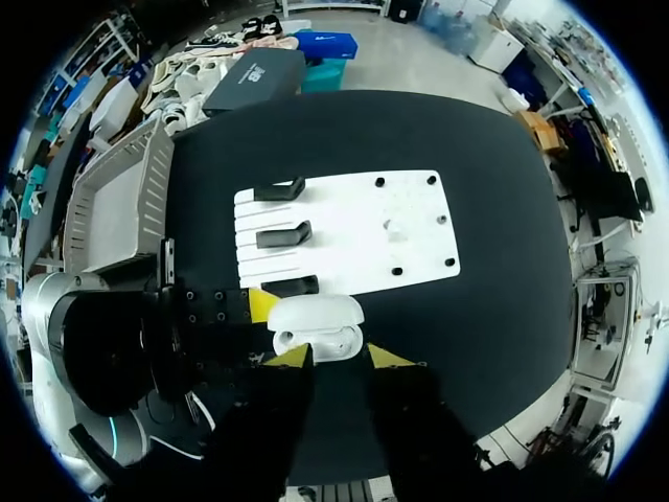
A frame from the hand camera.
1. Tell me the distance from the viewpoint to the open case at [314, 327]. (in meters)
Approx. 0.102 meters.
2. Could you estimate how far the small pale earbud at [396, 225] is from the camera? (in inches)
Approx. 11.1 inches.
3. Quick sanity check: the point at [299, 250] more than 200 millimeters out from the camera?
Yes.
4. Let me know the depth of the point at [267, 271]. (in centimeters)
Approx. 26.9 centimeters.
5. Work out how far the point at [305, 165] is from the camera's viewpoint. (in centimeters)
Approx. 29.0 centimeters.
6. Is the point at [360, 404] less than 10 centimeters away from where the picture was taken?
No.
